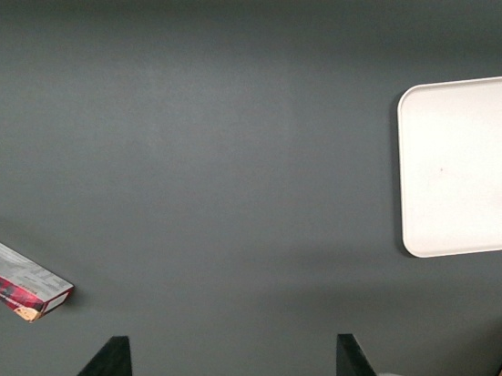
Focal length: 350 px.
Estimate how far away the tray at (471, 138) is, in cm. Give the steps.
True size ≈ 26.7 cm
Edges: (470, 80), (478, 251)
Apparent size = √((478 − 470)² + (251 − 80)²) = 171 px
Distance = focal length × true size ÷ apparent size = 350 × 26.7 ÷ 171 = 54.6 cm
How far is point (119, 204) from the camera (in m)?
0.56
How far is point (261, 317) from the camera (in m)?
0.59
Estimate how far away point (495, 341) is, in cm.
59.8
